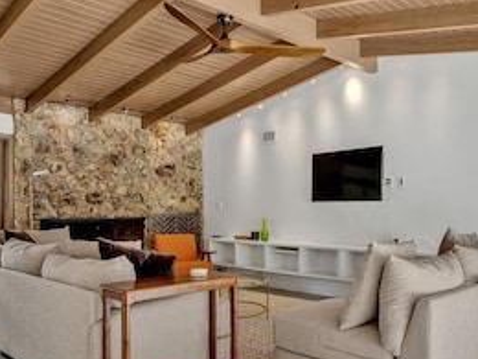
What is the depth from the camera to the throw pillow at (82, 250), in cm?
410.5
